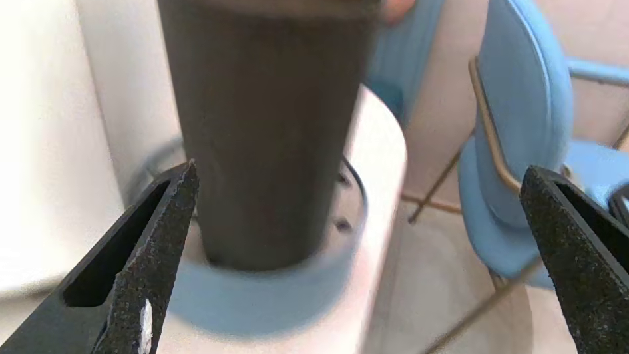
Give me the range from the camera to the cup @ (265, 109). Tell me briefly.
About 0.156 m from the camera.
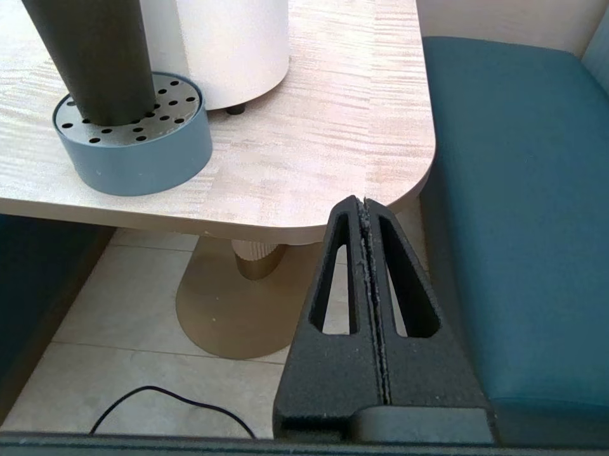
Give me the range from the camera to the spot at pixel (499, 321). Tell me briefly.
About 0.604 m from the camera.
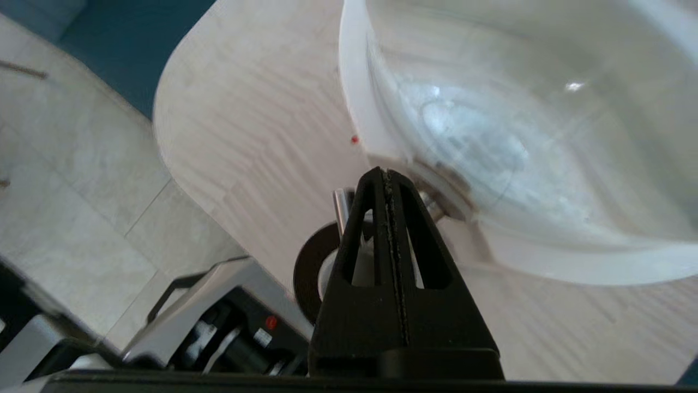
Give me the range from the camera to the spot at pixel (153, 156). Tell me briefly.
About 1.334 m from the camera.
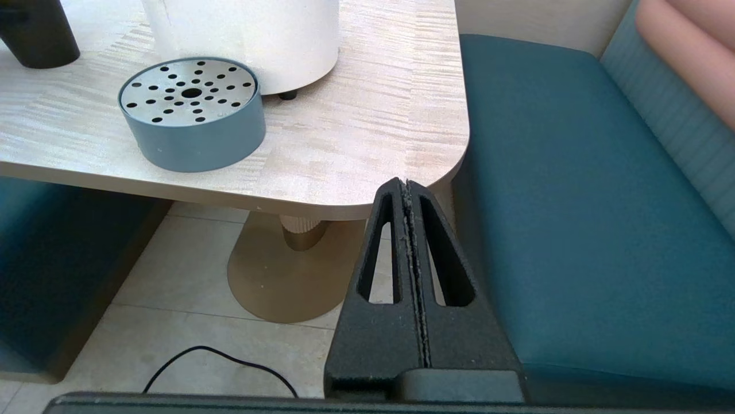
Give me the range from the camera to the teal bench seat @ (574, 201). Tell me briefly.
About 0.776 m from the camera.
